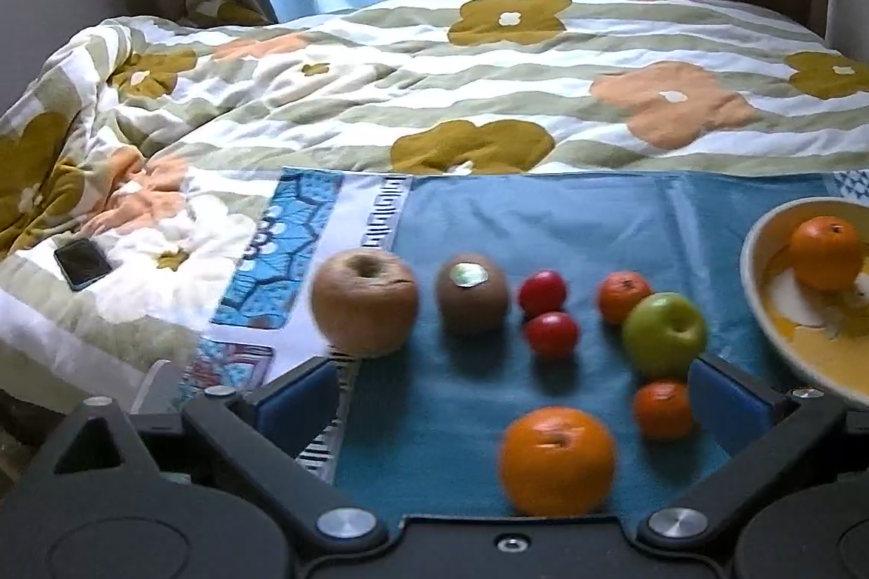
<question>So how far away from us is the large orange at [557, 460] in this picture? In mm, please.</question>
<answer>The large orange at [557, 460] has a depth from the camera of 253 mm.</answer>
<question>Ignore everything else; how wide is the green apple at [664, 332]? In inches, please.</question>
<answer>The green apple at [664, 332] measures 2.0 in across.</answer>
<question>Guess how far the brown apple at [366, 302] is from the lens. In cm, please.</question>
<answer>The camera sees the brown apple at [366, 302] at a depth of 32.3 cm.</answer>
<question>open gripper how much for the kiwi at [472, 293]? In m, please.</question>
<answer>In reality, the kiwi at [472, 293] is 0.046 m wide.</answer>
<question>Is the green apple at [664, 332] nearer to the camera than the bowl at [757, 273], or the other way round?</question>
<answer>Between the bowl at [757, 273] and the green apple at [664, 332], the one that comes first in depth is the green apple.</answer>
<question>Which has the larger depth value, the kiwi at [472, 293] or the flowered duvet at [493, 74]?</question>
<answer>Ranking the kiwi at [472, 293] and the flowered duvet at [493, 74] by depth, the farther comes out as the flowered duvet.</answer>
